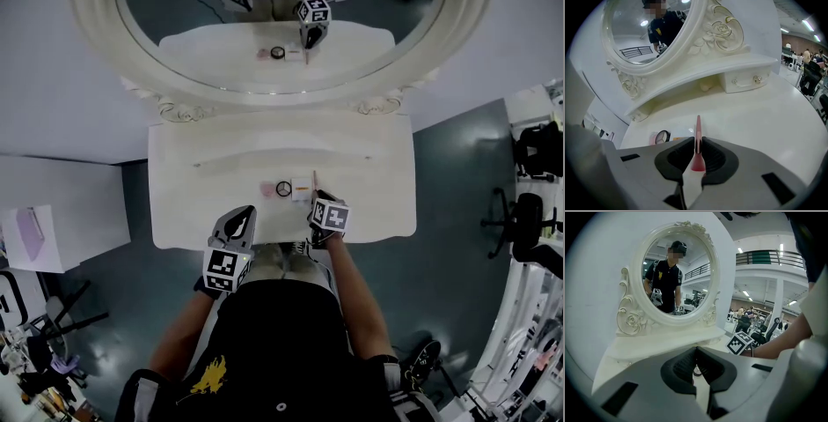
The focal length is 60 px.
- Pixel (733,147) or pixel (689,84): which one is farther away from the camera?
Options: pixel (689,84) | pixel (733,147)
- pixel (689,84)
- I'm wondering how far pixel (733,147) is from pixel (700,117).
Options: 6.2 centimeters | 11.2 centimeters | 3.4 centimeters | 20.4 centimeters
- 11.2 centimeters
- Say the depth of pixel (696,65).
Options: 15.5 centimeters | 31.2 centimeters | 44.3 centimeters | 22.0 centimeters
- 22.0 centimeters
